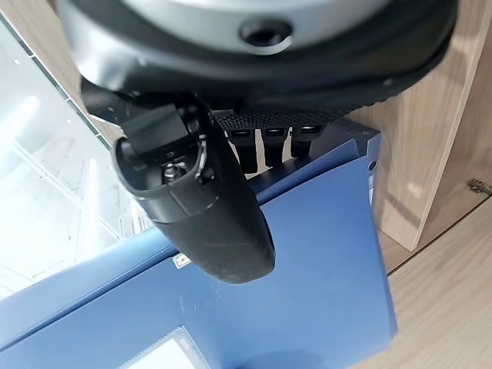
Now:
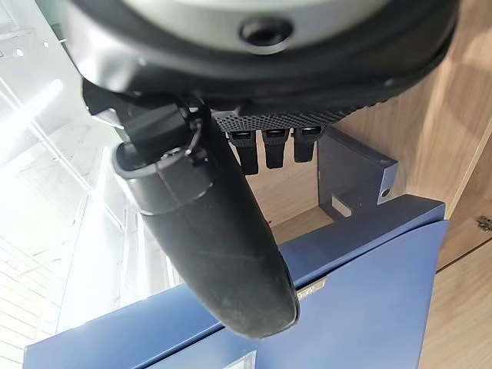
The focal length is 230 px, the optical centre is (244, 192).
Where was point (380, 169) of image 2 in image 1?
[364, 141]
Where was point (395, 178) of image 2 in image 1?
[380, 150]
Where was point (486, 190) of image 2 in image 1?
[474, 152]
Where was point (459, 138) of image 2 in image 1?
[438, 97]
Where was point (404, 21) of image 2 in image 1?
on the gripper
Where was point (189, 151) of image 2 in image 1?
moved
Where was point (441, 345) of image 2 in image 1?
[445, 313]
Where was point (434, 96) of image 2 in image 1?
hidden
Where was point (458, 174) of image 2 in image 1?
[442, 134]
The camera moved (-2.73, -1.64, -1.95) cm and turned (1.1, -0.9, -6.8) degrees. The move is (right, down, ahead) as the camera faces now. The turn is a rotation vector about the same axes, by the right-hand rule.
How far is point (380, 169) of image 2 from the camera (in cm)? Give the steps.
Match in image 1: (364, 141)
Lens distortion: small
Corrected for the turn = (364, 141) rotated by (-1.1, 0.9, 6.8) degrees = (373, 160)
Shift in y = 160 - 169 = -9 px, too small to triangulate
Estimated depth ≈ 50.3 cm
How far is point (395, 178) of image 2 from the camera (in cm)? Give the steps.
Match in image 1: (380, 150)
Lens distortion: small
Corrected for the turn = (380, 150) rotated by (-1.1, 0.9, 6.8) degrees = (388, 171)
Shift in x = 388 - 395 = -7 px, too small to triangulate
Estimated depth ≈ 52.4 cm
